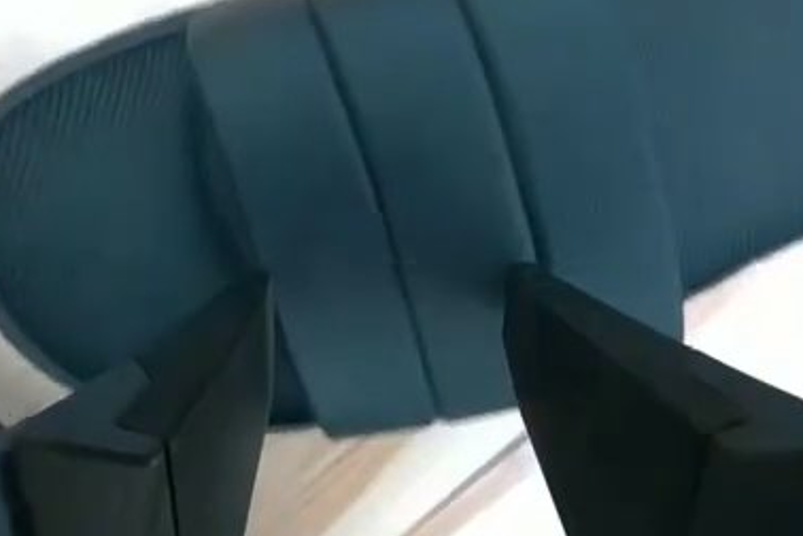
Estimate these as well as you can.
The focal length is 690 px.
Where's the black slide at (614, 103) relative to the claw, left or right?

Right.

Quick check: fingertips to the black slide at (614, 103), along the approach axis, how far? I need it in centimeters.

0.5 cm.

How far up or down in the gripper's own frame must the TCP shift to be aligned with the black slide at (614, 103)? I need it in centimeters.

3.0 cm up.

